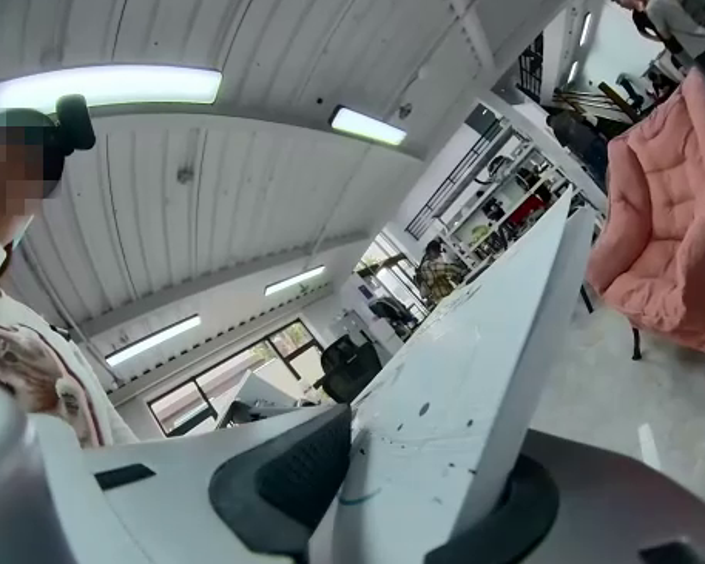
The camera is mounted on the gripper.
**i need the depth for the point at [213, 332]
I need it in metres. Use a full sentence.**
In this image, the depth of the point at [213, 332] is roughly 3.598 metres.

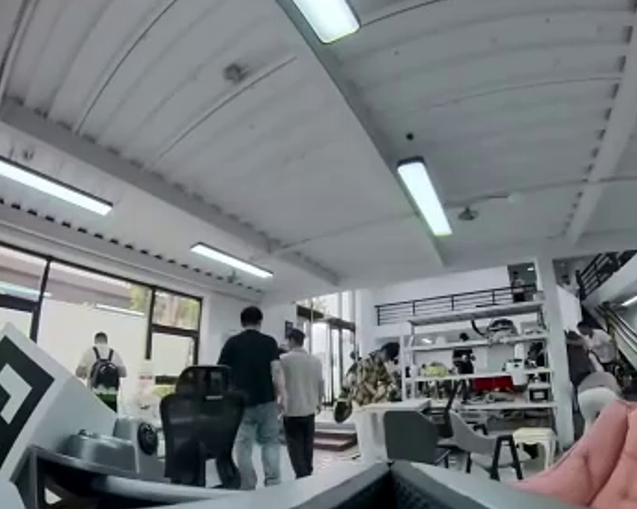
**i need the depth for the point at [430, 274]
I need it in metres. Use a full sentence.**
In this image, the depth of the point at [430, 274] is roughly 4.119 metres.

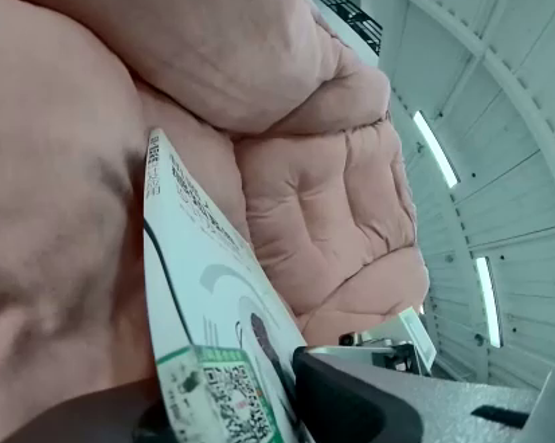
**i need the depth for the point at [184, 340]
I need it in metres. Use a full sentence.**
In this image, the depth of the point at [184, 340] is roughly 0.056 metres.

